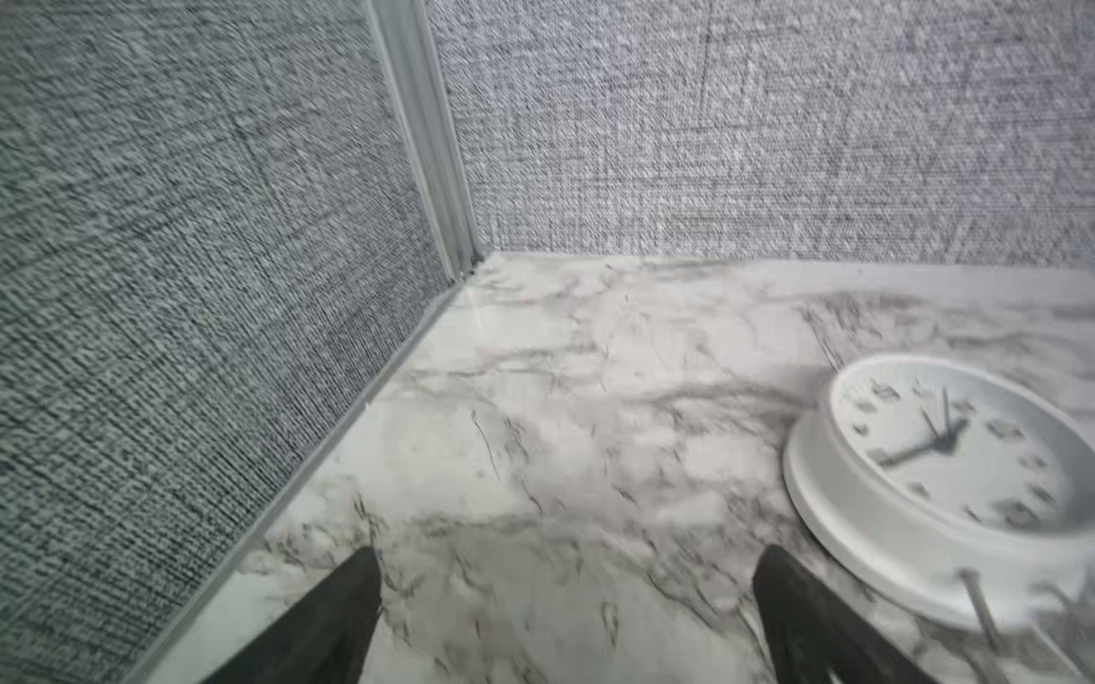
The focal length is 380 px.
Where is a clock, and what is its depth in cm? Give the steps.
Pixel: (941, 468)
Endpoints: (888, 595), (1009, 381)
Size in pixels = sqrt((1009 - 888)^2 + (595 - 381)^2) = 246 px
Actual size ≈ 11.6 cm
Depth = focal length * actual size / size in pixels = 380 * 11.6 / 246 = 17.9 cm
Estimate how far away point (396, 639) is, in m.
0.183
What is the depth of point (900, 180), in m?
0.369
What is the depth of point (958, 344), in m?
0.284
